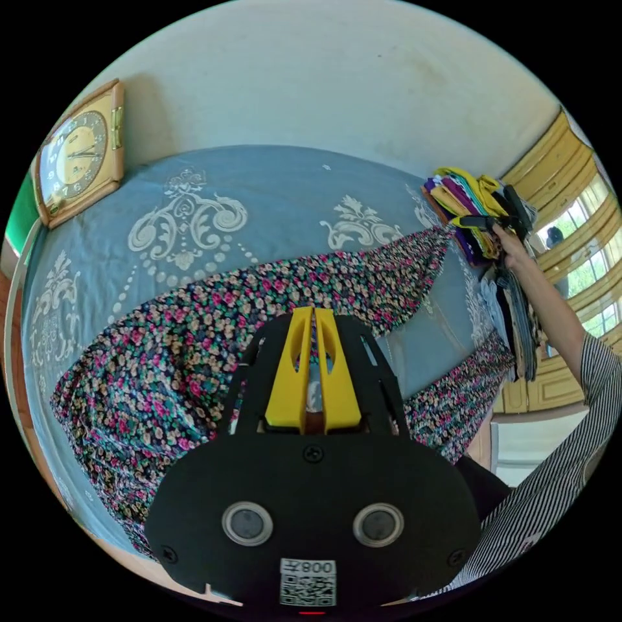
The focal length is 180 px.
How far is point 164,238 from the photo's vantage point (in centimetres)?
23.1

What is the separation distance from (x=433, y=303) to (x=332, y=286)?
25.5 cm

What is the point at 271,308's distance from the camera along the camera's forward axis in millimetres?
245

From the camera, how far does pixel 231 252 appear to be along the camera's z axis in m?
0.26

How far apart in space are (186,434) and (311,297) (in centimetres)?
24.8

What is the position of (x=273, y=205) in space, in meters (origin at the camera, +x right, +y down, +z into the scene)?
(-0.081, -0.216, 0.314)

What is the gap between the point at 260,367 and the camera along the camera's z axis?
79 mm

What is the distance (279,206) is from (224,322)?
0.815 feet

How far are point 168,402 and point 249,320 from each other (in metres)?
0.15

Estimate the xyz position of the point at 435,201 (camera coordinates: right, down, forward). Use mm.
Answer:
(468, -440, 528)

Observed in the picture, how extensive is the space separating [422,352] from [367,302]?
150 millimetres

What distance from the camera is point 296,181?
0.36m

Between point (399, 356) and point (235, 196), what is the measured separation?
0.43 metres

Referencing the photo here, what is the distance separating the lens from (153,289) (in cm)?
20.5

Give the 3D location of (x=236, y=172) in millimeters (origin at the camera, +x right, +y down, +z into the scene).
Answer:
(-179, -327, 317)

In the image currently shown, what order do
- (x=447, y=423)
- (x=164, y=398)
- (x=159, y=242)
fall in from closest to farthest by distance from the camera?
(x=164, y=398) → (x=159, y=242) → (x=447, y=423)

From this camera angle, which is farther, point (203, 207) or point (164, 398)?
point (203, 207)

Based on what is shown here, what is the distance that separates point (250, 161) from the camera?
1.122 ft

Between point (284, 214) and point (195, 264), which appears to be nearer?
point (195, 264)

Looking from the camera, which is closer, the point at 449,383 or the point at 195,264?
the point at 195,264

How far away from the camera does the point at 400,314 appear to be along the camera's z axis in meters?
0.31

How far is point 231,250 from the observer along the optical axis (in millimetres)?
262

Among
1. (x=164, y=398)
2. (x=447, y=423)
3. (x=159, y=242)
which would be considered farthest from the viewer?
(x=447, y=423)
